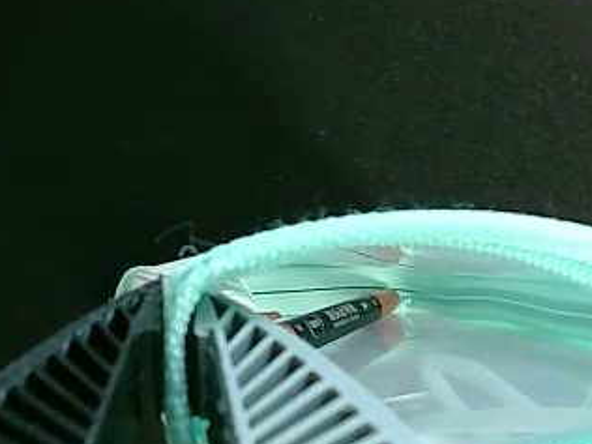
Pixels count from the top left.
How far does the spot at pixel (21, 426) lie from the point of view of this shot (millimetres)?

101 mm.

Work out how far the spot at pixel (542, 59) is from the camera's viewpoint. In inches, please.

11.3 in.

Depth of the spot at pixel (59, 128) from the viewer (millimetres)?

245 mm.

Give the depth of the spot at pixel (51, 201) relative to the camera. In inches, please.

9.6 in.

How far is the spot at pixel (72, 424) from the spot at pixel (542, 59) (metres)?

0.227 m.

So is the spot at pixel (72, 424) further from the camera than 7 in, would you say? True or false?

False.

